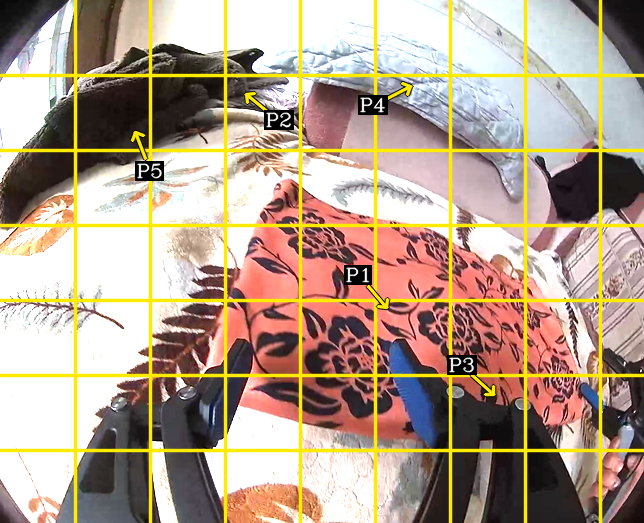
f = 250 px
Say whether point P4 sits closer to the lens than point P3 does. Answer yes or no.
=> no
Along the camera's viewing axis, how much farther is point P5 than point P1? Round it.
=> Relative to the camera, point P5 is deeper than point P1 by 0.08 metres.
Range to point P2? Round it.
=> From the viewpoint of this photo, point P2 is 0.44 metres away.
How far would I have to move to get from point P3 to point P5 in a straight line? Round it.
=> As the crow flies, point P3 to point P5 is 0.56 metres.
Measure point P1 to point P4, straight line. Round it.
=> The distance of point P1 from point P4 is about 0.40 metres.
